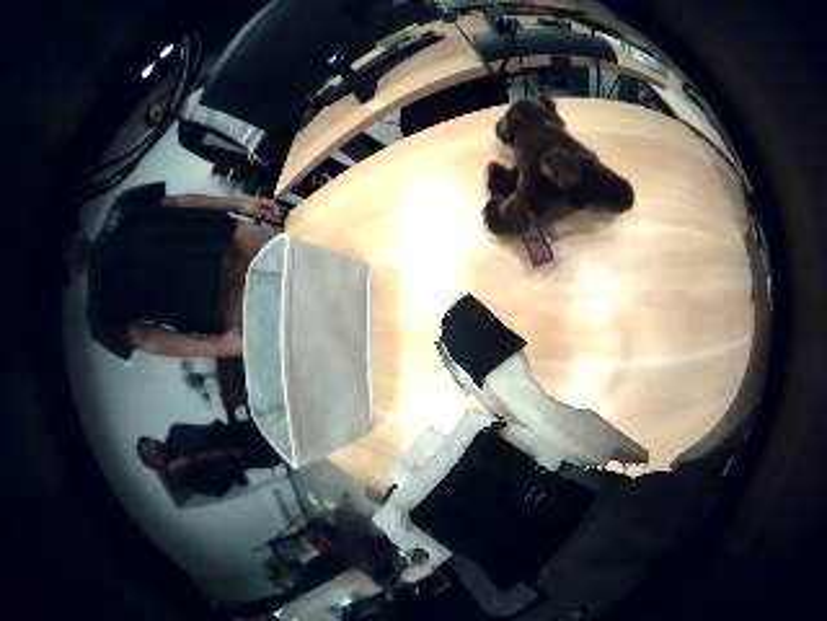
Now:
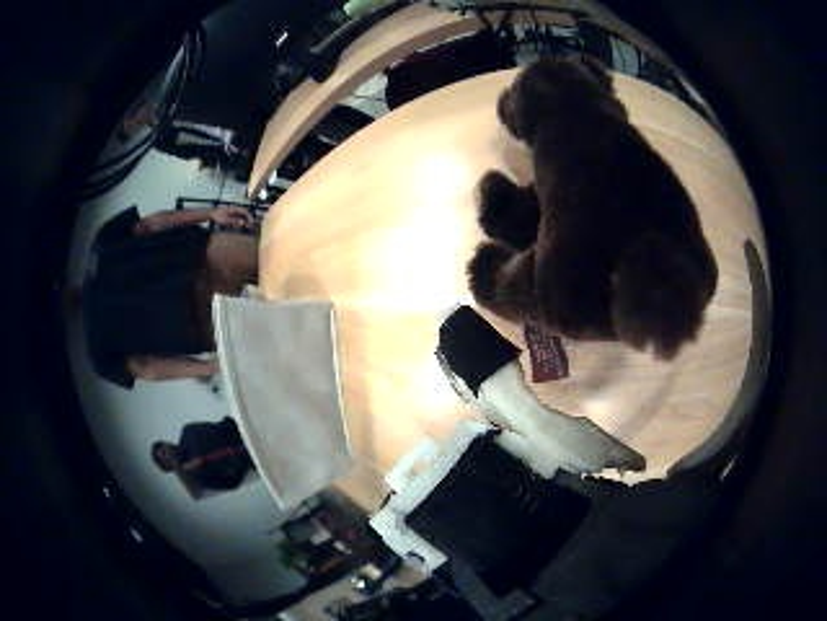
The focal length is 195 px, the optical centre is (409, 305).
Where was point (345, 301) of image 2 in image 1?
[382, 259]
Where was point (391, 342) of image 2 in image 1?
[425, 280]
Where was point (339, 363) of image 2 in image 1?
[372, 313]
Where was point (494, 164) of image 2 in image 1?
[493, 159]
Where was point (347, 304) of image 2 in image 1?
[384, 260]
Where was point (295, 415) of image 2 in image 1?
[332, 350]
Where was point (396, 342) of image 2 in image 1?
[429, 278]
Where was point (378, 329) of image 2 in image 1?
[413, 273]
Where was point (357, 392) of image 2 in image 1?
[388, 335]
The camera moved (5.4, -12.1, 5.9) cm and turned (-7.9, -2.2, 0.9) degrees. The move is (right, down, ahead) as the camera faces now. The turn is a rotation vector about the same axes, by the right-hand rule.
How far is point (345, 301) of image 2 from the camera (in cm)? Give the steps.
Same point in image 1: (382, 259)
Lens distortion: small
Without the rotation = (382, 259) rotated by (7.9, 2.2, -0.9) degrees = (388, 230)
Parallax in y = 230 − 301 = -71 px
Pixels from centre = 230 − 305 = -75 px
Depth = (focal length × move down − pixels from centre × move ahead) / parallax = (195 × (-12.1) − (-75) × 5.9) / (-71) = (-2359.5 − (-442.5)) / (-71) = -1917 / (-71) = 27.0 cm
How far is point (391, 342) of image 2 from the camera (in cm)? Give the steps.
Same point in image 1: (425, 280)
Lens distortion: small
Without the rotation = (425, 280) rotated by (7.9, 2.2, -0.9) degrees = (433, 252)
Parallax in y = 252 − 342 = -90 px
Pixels from centre = 252 − 305 = -53 px
Depth = (focal length × move down − pixels from centre × move ahead) / parallax = (195 × (-12.1) − (-53) × 5.9) / (-90) = (-2359.5 − (-312.7)) / (-90) = -2046.8 / (-90) = 22.7 cm
